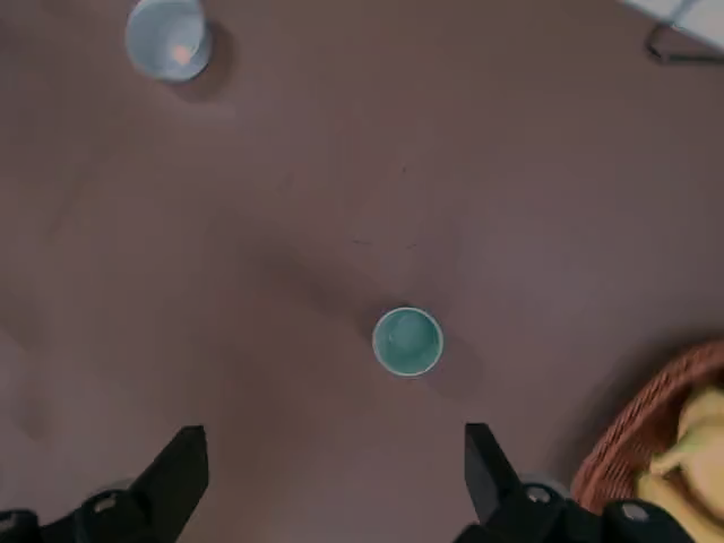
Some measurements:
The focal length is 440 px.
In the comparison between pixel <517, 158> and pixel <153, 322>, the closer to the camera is pixel <517, 158>.
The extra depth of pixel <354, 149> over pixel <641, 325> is eight centimetres.
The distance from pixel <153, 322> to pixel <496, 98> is fifty-seven centimetres.
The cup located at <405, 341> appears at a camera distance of fifty-six centimetres.
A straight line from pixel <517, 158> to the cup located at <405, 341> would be twenty-seven centimetres long.
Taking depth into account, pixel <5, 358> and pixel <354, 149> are sixty-six centimetres apart.
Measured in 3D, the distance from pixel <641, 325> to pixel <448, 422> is twenty-six centimetres.
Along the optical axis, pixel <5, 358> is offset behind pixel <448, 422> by fifteen centimetres.
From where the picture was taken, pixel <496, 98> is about fifty-five centimetres away.
